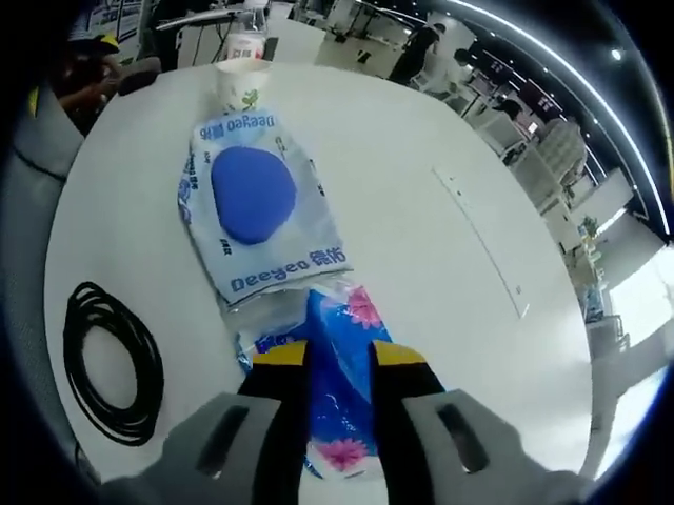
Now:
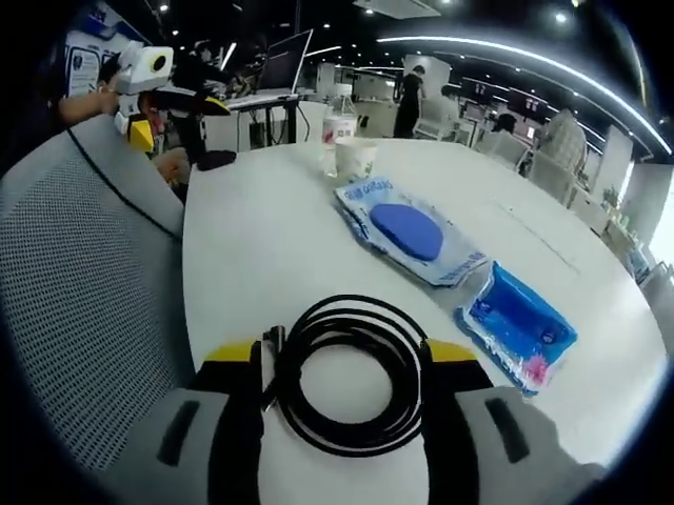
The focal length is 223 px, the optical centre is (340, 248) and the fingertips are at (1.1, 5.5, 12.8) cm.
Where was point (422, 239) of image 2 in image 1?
[253, 209]
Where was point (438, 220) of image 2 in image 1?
[303, 182]
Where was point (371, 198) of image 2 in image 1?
[232, 138]
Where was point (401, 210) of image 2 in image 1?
[258, 161]
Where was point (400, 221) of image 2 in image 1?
[239, 177]
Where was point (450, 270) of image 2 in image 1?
[254, 272]
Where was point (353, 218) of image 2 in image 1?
[189, 165]
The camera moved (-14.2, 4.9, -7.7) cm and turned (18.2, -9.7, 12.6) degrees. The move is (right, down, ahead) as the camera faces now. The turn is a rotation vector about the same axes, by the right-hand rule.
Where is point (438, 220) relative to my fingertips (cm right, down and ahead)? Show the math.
Same point in image 1: (303, 182)
Lens distortion: too large to triangulate
Depth ≈ 29.1 cm
Right of the camera ≈ 13.8 cm
Down from the camera ≈ -3.9 cm
Offset = (right, down, depth) − fingertips = (13.8, -3.9, 29.1) − (1.1, 5.5, 12.8) = (12.7, -9.4, 16.3) cm
Between the fingers? no
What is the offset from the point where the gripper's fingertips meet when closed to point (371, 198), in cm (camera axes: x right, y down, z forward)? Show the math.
Same point in image 1: (232, 138)
Lens distortion: too large to triangulate
Depth ≈ 32.3 cm
Right of the camera ≈ 4.5 cm
Down from the camera ≈ -7.4 cm
Offset = (right, down, depth) − fingertips = (4.5, -7.4, 32.3) − (1.1, 5.5, 12.8) = (3.4, -12.9, 19.5) cm
Between the fingers? no
